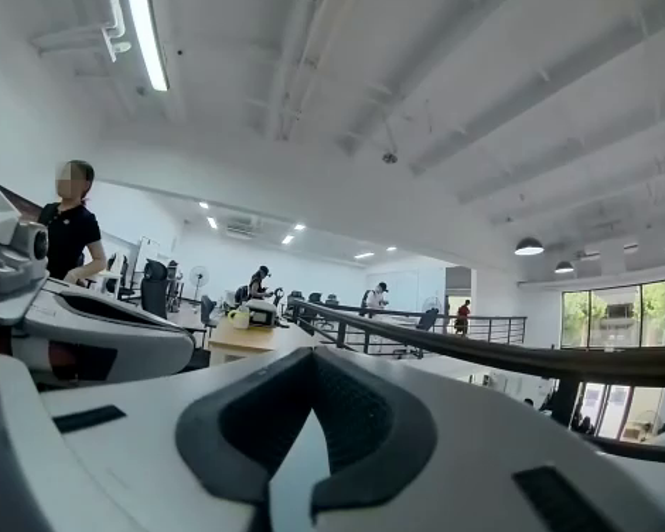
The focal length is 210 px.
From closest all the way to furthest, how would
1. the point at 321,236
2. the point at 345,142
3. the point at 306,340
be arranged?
the point at 306,340
the point at 345,142
the point at 321,236

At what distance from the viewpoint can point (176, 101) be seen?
1841 millimetres

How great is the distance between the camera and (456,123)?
2.317 meters

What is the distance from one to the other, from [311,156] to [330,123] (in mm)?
570

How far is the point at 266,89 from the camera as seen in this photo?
1.951m

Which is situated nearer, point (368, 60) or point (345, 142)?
point (368, 60)

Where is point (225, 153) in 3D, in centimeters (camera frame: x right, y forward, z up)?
(-148.9, 251.1, 155.4)

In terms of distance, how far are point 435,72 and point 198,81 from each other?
108.89 inches

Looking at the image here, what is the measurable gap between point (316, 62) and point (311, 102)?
625 mm

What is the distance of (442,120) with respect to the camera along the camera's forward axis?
2.323m

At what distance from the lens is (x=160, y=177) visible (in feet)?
7.135

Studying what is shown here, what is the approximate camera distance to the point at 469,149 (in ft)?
8.736

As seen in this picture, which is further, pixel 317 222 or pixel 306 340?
pixel 317 222

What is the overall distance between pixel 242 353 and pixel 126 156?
10.393 feet

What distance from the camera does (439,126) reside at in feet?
7.987

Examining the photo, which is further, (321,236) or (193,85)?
(321,236)

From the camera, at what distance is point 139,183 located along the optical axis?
6.754 feet

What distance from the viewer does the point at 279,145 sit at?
278.6cm

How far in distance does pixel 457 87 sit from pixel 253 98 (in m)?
2.479

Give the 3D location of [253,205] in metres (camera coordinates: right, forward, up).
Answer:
(-1.053, 2.664, 0.798)

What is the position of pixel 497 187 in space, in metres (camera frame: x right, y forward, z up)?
(2.934, 3.110, 1.304)

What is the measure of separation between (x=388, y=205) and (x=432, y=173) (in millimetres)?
1074

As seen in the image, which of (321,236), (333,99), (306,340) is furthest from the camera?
(321,236)
